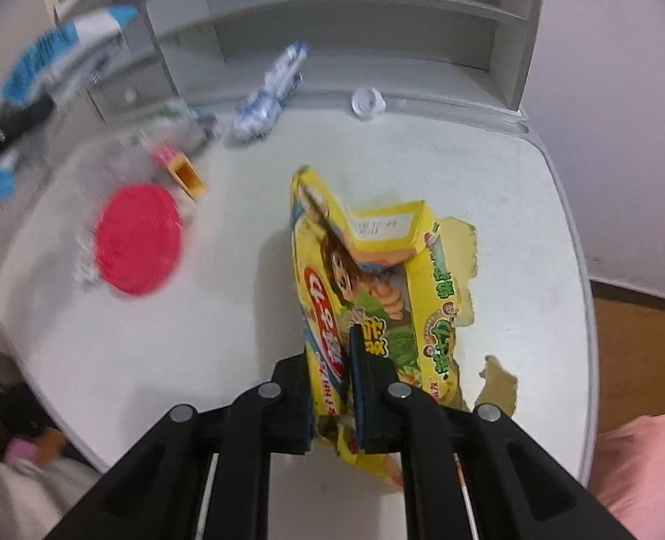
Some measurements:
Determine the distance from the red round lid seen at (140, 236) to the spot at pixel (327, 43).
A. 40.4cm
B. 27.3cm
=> A
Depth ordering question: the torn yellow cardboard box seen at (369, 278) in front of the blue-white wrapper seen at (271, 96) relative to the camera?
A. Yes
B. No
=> A
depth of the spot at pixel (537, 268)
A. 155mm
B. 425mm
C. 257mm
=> A
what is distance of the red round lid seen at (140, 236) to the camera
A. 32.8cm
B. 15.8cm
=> B
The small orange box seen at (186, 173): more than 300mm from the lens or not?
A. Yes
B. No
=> B
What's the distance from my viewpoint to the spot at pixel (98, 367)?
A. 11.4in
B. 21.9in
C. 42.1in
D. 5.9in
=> D
